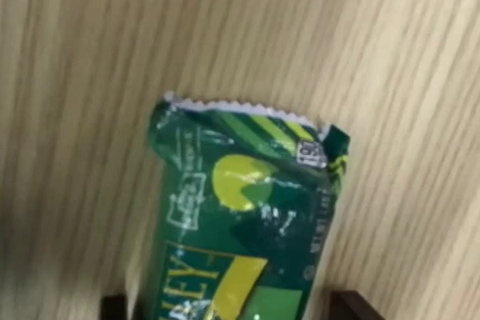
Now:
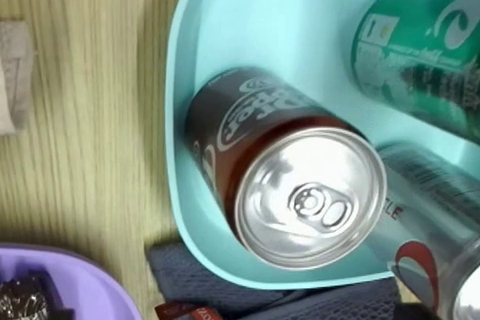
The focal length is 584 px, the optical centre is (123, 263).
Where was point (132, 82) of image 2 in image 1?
out of view
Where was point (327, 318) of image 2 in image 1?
out of view
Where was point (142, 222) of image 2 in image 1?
out of view
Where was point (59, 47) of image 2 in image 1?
out of view
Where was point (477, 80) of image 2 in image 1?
out of view
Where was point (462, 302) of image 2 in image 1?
out of view
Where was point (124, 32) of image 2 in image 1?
out of view
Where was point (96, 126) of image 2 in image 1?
out of view
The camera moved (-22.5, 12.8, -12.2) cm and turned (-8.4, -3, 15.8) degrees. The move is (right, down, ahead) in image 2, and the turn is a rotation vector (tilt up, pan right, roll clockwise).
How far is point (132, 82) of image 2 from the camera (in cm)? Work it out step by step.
In image 1: out of view, so can't triangulate
Depth ≈ 28.7 cm
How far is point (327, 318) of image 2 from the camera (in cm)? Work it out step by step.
In image 1: out of view, so can't triangulate
Depth ≈ 33.4 cm
